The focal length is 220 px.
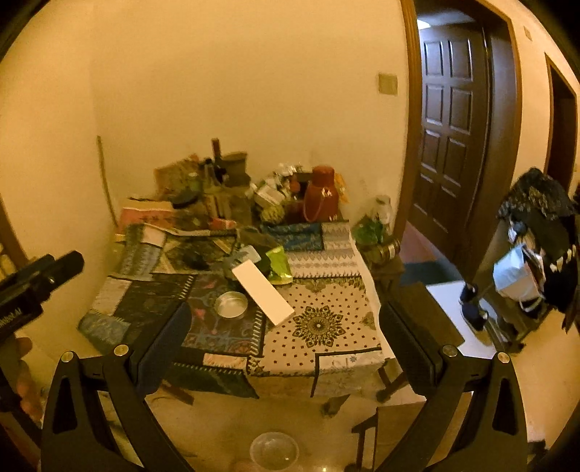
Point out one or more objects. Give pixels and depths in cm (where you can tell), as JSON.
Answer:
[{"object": "patchwork cloth", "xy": [326, 349], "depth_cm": 36.1}, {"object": "clear plastic bowl", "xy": [274, 450]}, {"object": "dark door", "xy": [457, 145], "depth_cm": 113.5}, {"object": "round metal tin", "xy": [231, 304], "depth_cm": 46.0}, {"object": "long white box", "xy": [263, 292], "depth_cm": 43.8}, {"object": "green wrapper", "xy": [278, 267], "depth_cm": 49.9}]

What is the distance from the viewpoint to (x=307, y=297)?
0.467m

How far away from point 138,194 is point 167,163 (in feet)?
0.833

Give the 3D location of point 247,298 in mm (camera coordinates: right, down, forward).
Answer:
(-77, 129, 476)

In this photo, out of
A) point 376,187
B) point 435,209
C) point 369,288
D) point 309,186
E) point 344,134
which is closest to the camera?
point 369,288

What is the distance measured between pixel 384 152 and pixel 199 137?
0.775 metres

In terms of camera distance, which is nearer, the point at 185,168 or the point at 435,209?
the point at 185,168

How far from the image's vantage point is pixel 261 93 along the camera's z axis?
0.705m

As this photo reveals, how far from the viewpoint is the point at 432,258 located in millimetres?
1510

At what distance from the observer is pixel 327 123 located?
0.768 m

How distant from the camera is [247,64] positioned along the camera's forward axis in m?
0.633

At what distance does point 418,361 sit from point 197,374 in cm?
45.6

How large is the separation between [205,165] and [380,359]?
2.347ft

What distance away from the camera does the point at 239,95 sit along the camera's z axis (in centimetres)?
70.9

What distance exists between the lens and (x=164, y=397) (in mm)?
796

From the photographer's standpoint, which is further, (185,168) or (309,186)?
(185,168)

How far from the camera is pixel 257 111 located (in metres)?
0.749

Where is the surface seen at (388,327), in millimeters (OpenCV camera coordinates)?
(50, 41, 91)
